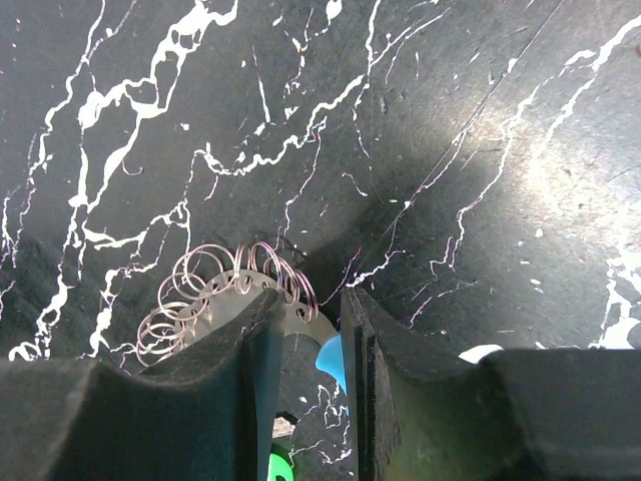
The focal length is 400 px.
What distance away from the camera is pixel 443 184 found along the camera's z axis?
0.483ft

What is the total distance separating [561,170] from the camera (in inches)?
5.27

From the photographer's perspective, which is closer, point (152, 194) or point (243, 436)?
point (243, 436)

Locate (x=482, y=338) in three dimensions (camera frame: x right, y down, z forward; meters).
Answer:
(0.062, 0.036, 0.151)

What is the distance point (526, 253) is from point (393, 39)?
92 millimetres

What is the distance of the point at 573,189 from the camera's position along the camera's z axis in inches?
5.26

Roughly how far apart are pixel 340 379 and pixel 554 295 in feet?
0.293

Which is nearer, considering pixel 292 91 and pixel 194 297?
pixel 292 91

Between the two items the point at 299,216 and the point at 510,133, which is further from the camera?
the point at 299,216

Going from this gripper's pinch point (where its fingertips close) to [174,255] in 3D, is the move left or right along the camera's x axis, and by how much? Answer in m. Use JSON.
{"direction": "left", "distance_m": 0.064}

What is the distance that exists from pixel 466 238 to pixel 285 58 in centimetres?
10.1

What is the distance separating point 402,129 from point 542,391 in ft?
0.426

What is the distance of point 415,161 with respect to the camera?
0.489ft

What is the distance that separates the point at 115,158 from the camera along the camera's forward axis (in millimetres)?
196

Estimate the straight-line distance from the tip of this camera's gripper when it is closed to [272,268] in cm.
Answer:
3.1

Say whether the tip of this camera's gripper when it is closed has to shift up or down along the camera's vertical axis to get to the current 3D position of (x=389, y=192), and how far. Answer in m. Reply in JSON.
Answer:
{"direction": "up", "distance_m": 0.037}

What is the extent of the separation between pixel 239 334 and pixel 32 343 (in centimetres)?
21.6

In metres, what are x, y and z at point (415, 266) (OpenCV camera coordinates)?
(0.037, 0.009, 0.155)

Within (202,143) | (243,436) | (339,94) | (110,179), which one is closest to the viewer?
(243,436)

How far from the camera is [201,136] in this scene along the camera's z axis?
0.178m

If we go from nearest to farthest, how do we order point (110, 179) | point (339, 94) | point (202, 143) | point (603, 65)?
point (603, 65) → point (339, 94) → point (202, 143) → point (110, 179)

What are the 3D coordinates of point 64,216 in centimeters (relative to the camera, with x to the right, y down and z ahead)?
(-14.1, -1.5, 21.4)

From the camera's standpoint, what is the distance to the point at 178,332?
20.0cm

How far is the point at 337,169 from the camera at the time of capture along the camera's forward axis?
0.524 ft

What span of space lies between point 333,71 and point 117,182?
0.122 metres

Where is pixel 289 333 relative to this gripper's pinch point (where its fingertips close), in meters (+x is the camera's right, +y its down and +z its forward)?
(-0.006, 0.023, 0.028)

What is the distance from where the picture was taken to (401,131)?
0.489 ft
